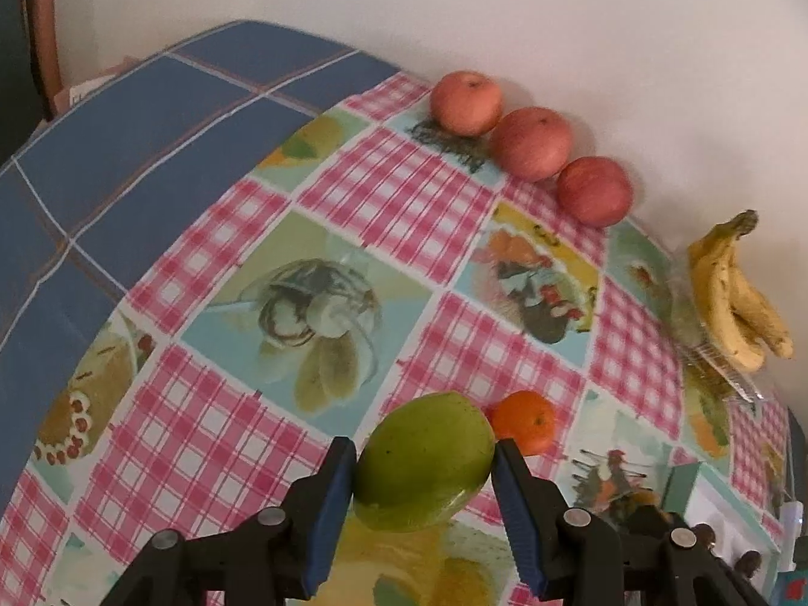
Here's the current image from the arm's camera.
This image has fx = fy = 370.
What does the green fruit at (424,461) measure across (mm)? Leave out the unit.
36

